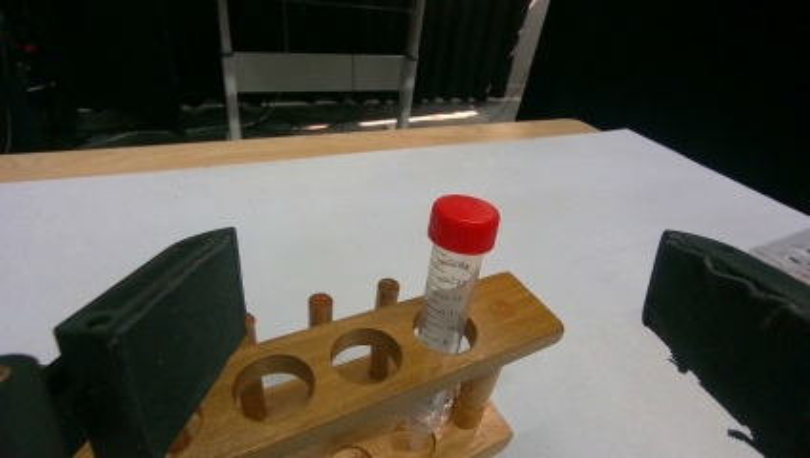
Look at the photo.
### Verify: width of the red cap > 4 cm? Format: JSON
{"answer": false}

